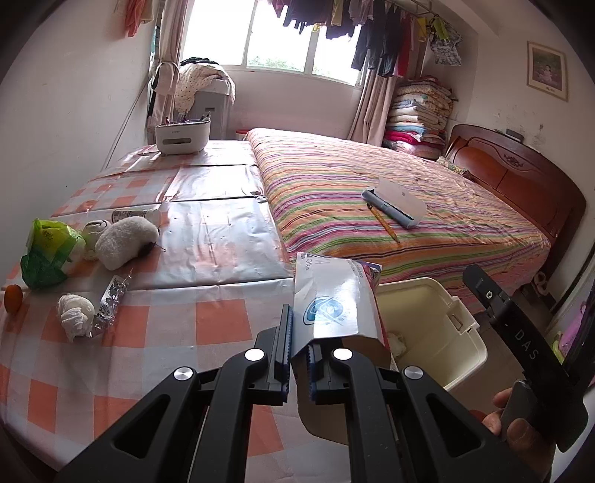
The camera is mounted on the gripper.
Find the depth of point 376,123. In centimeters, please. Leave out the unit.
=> 234.6
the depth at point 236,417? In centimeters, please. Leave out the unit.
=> 4.7
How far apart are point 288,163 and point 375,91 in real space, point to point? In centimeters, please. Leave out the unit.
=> 239.1
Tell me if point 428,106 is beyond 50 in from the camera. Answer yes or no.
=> yes
